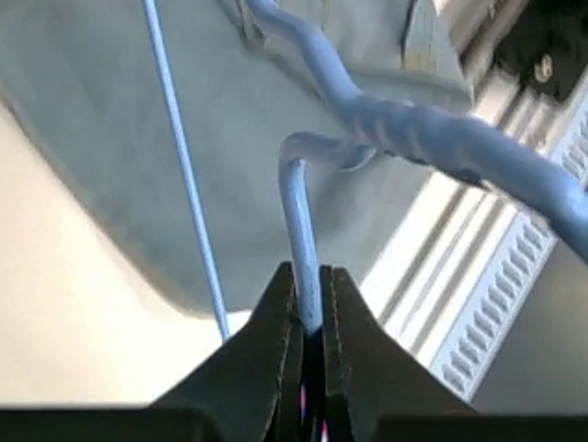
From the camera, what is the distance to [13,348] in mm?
412

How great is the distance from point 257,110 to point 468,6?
194 millimetres

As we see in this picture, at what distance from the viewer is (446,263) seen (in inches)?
19.83

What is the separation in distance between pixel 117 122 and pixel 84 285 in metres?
0.098

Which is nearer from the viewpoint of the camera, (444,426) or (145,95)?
(444,426)

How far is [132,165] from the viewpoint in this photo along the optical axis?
437 mm

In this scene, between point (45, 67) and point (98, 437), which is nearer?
point (98, 437)

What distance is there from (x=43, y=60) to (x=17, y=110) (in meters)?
0.034

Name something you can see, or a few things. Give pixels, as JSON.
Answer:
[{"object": "blue wire hanger", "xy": [418, 134]}]

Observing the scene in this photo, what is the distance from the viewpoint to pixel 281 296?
0.117 m

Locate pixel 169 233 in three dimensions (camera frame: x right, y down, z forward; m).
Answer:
(-0.074, 0.007, 0.434)

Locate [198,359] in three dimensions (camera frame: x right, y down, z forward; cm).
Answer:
(-5.7, 8.3, 44.4)

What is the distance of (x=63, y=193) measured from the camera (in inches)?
16.83

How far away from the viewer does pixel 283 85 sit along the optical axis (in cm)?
47.0

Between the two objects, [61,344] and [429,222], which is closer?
[61,344]

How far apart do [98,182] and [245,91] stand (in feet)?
0.353

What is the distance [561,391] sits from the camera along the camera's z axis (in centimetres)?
52.4

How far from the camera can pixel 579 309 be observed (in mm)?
536
